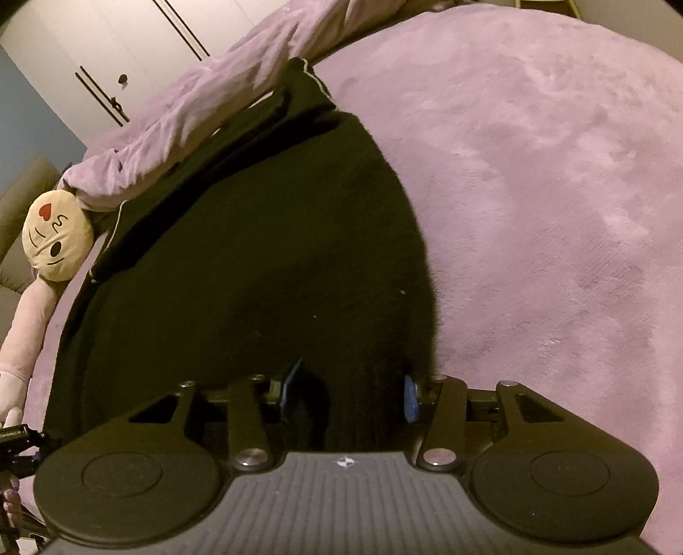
<question>How much is the distance from the spot at (191, 471) to the rolled purple duvet at pixel (191, 106)? Use millimeters. Format: JSON</question>
<answer>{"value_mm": 727}</answer>
<question>which of the spot at (191, 471) and the rolled purple duvet at pixel (191, 106) does the camera see from farther away
Format: JSON</question>
<answer>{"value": "rolled purple duvet at pixel (191, 106)"}</answer>
<question>i need the depth for the spot at (503, 206)
Use millimeters. Format: JSON</question>
<answer>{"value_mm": 147}</answer>
<question>Taking 100 mm as the threshold, is the spot at (508, 151) beyond it from the camera? Format: JSON</question>
<answer>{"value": true}</answer>
<question>Find the distance between the spot at (189, 404) and the camera. Use millimeters. Format: JSON</question>
<answer>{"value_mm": 72}</answer>
<question>The spot at (599, 229) — depth? Use millimeters. Format: JSON</question>
<answer>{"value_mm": 114}</answer>
<question>Depth check: is the spot at (82, 195) in front of the spot at (228, 39) from the camera's point of view? Format: JSON</question>
<answer>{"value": true}</answer>
